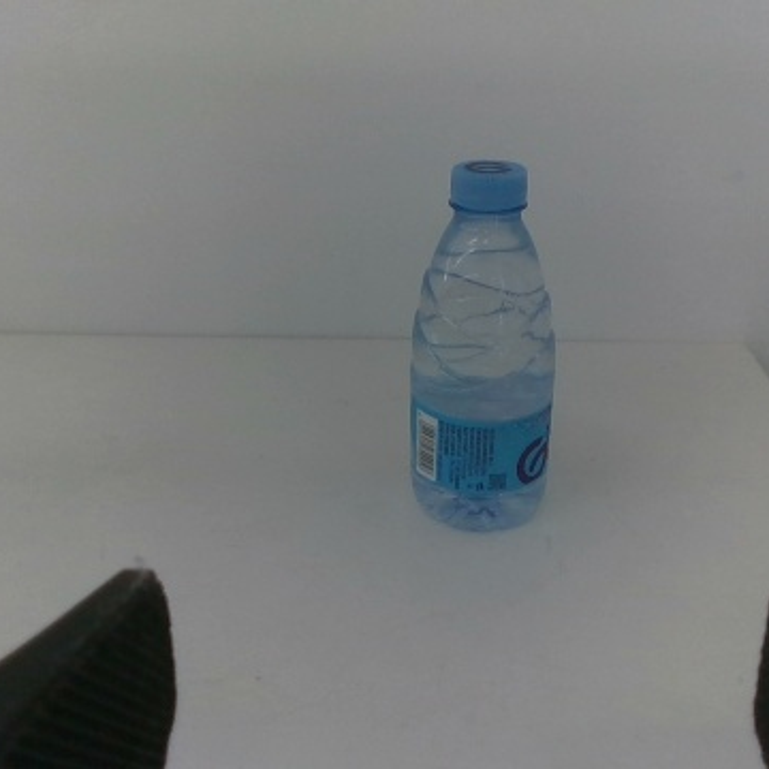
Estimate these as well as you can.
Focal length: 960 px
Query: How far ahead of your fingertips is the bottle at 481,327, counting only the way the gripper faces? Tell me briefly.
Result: 290 millimeters in the pointing direction.
